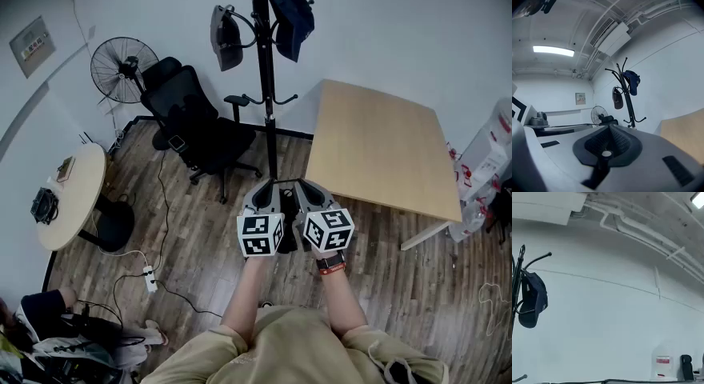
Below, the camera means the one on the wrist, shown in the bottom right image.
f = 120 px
What depth does the camera see the point at [661, 343] at, in m? No need to be exact.
2.2 m
In terms of distance to the camera, which is greater: the point at [631, 234] or the point at [597, 342]?
The point at [631, 234]
If you measured from the camera, would the point at [610, 255] or the point at [560, 208] be closer?
The point at [560, 208]
